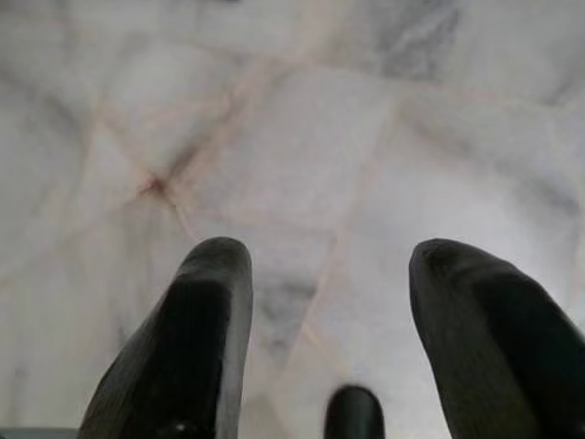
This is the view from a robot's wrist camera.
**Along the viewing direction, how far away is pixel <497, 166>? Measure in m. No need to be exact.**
0.67 meters

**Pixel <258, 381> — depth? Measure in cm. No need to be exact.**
64 centimeters

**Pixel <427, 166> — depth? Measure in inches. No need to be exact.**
27 inches

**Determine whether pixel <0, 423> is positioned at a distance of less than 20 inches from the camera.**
no

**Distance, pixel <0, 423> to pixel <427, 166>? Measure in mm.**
688 millimeters

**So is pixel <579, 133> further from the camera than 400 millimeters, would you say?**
yes

